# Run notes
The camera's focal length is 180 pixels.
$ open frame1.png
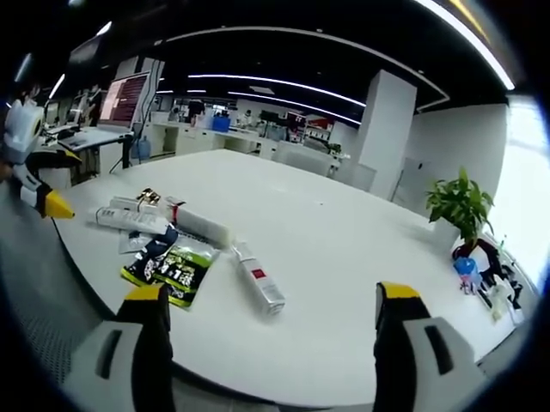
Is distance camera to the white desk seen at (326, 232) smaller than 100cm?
Yes

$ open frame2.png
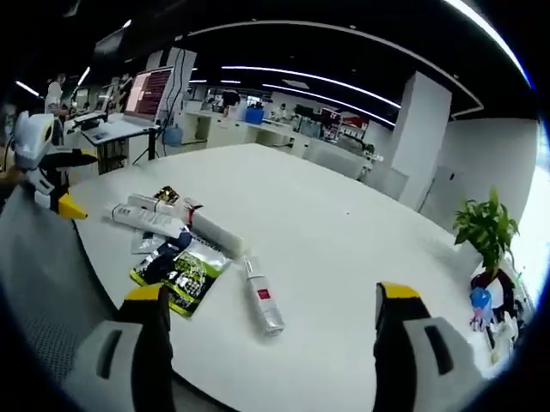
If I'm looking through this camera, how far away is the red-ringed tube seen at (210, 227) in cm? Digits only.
30

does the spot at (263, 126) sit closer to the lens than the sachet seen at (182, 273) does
No

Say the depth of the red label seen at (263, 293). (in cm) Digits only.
21

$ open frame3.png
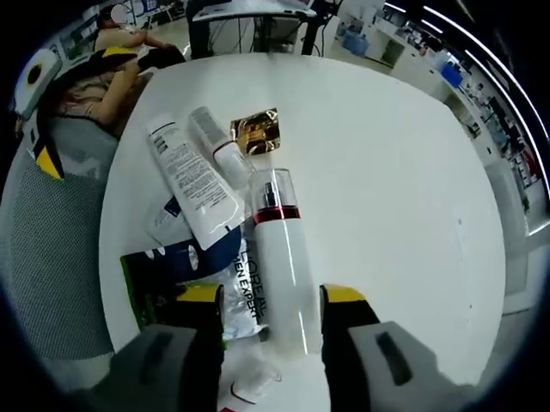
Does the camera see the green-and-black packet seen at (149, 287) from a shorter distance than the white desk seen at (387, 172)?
Yes

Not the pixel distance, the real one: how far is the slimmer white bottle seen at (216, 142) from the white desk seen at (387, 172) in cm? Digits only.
22

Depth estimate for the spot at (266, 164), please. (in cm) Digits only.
20

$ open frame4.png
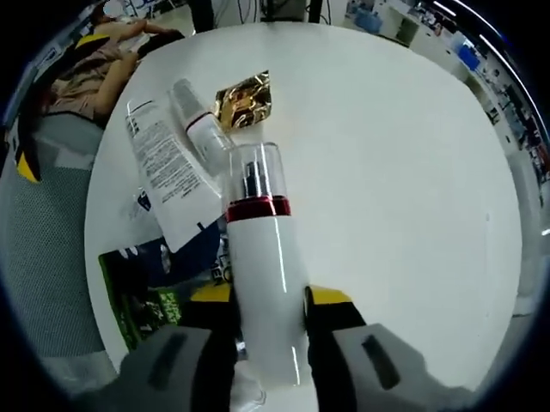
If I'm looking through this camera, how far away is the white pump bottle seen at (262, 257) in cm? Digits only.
9

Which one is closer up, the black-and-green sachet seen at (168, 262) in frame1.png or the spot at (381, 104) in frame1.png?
black-and-green sachet seen at (168, 262) in frame1.png

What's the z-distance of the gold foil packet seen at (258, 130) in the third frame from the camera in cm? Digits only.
20

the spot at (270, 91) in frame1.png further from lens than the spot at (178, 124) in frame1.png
Yes

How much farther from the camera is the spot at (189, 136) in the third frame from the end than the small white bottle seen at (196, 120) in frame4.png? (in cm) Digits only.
328

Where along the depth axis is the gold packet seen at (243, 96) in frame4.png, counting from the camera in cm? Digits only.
14

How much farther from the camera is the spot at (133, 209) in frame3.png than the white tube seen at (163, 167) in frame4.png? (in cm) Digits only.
4

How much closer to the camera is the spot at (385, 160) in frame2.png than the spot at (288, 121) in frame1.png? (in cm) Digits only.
235

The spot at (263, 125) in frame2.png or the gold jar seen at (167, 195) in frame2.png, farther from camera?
spot at (263, 125) in frame2.png

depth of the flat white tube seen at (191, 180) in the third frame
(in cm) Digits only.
16

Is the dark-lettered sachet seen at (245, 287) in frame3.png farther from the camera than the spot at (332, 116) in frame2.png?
No

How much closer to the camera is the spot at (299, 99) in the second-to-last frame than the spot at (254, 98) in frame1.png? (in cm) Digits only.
486

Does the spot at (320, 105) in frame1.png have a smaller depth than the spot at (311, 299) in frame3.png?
No

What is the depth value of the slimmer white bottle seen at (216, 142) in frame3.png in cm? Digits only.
17

